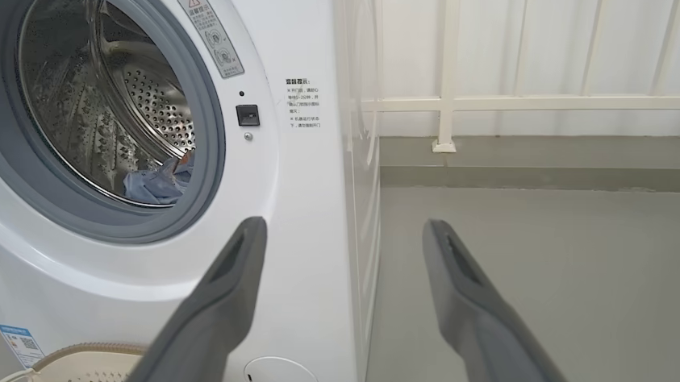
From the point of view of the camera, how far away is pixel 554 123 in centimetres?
117.4

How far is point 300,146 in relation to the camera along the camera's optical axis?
377 mm

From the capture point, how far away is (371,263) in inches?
26.34

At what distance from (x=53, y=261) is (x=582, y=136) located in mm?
1315

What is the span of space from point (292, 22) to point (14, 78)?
1.347ft

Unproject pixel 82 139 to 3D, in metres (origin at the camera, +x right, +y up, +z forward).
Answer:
(-0.425, 0.084, 0.637)

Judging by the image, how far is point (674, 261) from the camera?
80.9 centimetres

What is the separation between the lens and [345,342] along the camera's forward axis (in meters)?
0.50

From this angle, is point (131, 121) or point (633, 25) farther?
point (633, 25)

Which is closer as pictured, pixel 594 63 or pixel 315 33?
pixel 315 33

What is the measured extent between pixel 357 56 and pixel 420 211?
0.66 m

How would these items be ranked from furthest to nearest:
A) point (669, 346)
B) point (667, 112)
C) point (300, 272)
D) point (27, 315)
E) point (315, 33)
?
point (667, 112) → point (669, 346) → point (27, 315) → point (300, 272) → point (315, 33)

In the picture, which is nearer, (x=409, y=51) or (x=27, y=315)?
(x=27, y=315)

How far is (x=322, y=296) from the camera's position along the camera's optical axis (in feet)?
1.54

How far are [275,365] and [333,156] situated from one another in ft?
1.06

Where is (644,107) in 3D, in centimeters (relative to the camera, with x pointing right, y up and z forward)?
(79.6, 21.8, 101.9)

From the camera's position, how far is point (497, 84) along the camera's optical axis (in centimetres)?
108.6

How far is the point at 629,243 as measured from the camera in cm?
86.7

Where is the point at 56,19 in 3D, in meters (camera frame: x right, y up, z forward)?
(-0.450, 0.272, 0.592)

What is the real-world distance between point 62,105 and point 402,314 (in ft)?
2.24

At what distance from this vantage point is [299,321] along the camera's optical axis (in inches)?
19.48

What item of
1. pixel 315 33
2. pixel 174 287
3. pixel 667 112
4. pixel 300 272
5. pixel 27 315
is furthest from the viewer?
pixel 667 112

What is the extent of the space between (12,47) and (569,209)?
112.1cm
